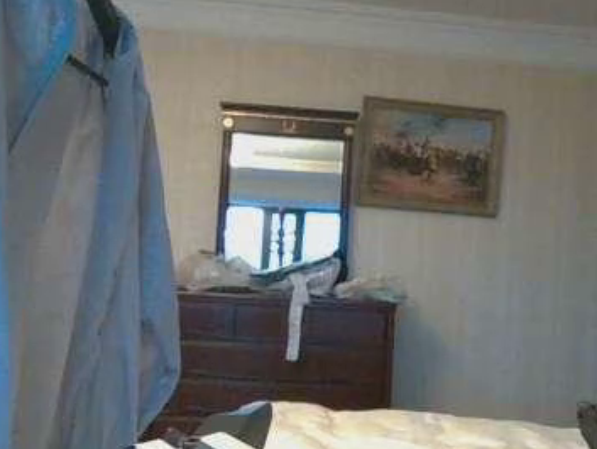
From this vantage point, how far off is point 472,170?
3.73 m, roughly.
How far off is point 301,205 from whoever took this picture?
Maybe 3.71 m.
Checking: how far is point 186,95 from my camera right now?
About 3.81 m.
How far is point 469,160 from where the picture was taken?
Somewhere near 3.73 m.
